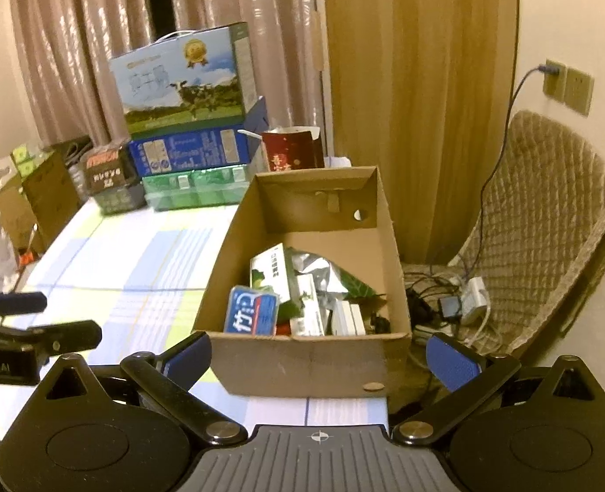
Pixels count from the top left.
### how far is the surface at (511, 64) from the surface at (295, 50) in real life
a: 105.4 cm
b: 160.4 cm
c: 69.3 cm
a

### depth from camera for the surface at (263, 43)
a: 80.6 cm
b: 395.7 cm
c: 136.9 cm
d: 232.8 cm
c

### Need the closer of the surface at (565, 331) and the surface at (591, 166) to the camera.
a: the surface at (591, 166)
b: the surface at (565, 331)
a

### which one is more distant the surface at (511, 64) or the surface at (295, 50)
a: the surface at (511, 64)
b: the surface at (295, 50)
b

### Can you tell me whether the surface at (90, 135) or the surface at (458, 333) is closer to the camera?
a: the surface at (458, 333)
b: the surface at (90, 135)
a

